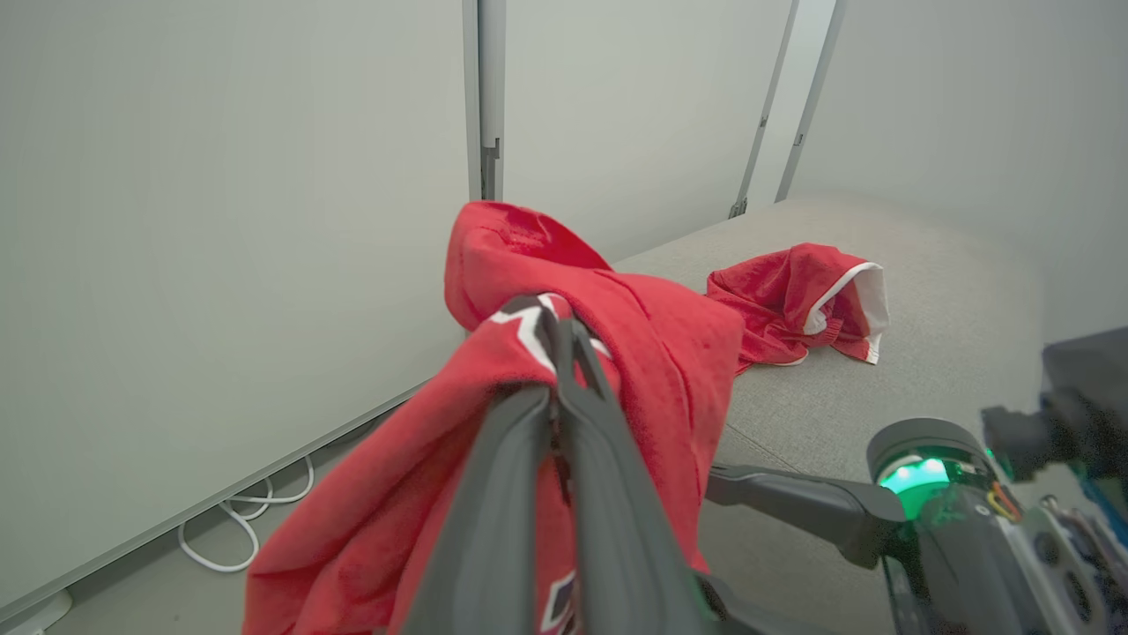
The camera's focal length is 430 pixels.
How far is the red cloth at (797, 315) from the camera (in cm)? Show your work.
Physical size ~ 12.3 cm
Opposite edges: (792, 247), (801, 361)
Size in pixels = sqrt((801 - 792)**2 + (361 - 247)**2) = 114 px
Depth = focal length * physical size / size in pixels = 430 * 12.3 / 114 = 46.4 cm
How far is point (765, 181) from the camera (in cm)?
147.5
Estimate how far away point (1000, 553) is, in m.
0.120
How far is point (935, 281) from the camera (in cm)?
64.2
